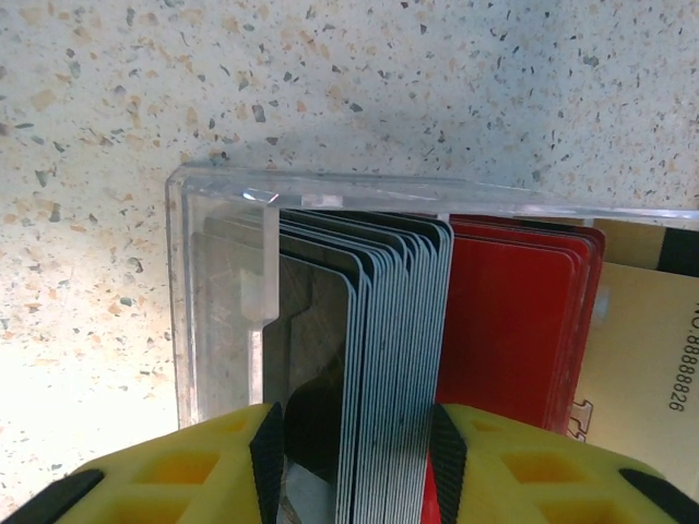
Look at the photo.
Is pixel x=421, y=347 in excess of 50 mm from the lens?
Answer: yes
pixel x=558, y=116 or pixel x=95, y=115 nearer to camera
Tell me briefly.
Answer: Pixel x=95, y=115 is in front.
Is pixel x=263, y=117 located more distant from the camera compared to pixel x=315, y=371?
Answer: yes
